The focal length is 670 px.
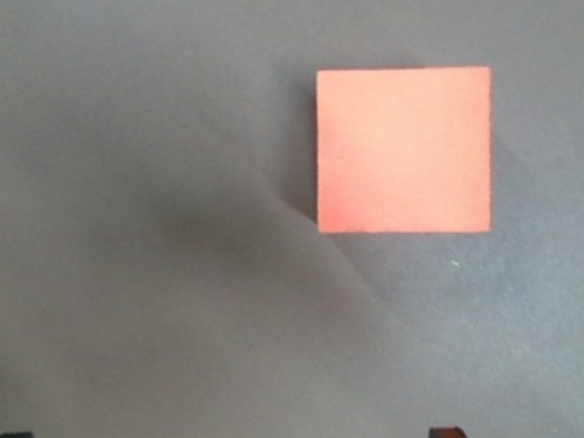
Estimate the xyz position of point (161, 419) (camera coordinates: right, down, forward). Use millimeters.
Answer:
(-60, 92, 307)

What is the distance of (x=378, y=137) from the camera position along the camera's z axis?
240mm

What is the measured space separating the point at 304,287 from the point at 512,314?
0.301 feet

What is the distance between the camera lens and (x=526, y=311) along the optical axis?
0.962 feet

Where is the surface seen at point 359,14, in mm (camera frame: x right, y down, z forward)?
(30, -91, 296)

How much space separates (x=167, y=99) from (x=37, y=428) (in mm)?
166

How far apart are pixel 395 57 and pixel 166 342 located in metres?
0.165

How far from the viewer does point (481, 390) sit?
0.296 m

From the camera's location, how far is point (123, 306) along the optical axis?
308 millimetres

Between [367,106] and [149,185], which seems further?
[149,185]

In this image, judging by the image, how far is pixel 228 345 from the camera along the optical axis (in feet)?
0.997

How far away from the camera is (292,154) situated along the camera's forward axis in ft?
0.983

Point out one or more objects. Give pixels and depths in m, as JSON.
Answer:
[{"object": "orange cube", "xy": [403, 149], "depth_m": 0.239}]

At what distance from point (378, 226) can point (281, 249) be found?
2.78 inches

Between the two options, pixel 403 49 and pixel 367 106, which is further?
pixel 403 49

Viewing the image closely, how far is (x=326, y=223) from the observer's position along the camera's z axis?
242 millimetres

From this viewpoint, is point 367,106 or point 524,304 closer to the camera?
point 367,106

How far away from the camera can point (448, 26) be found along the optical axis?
0.293 m
